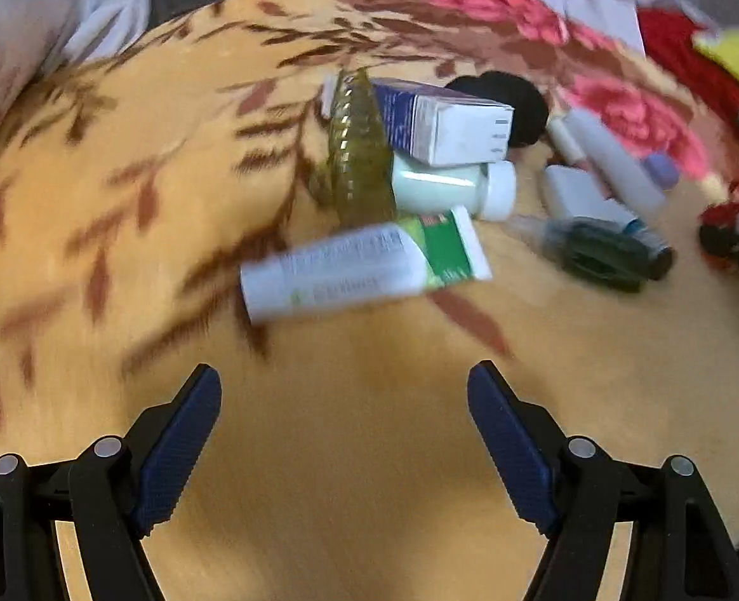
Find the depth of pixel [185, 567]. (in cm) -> 9.4 centimetres
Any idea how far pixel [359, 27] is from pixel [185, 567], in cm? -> 47.8 centimetres
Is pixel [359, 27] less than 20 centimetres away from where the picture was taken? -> no
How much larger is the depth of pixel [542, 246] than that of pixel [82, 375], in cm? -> 6.4 centimetres
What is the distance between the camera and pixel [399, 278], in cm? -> 17.1 centimetres
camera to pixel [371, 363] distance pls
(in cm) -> 14.9 centimetres
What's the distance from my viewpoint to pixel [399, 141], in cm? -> 18.0 centimetres
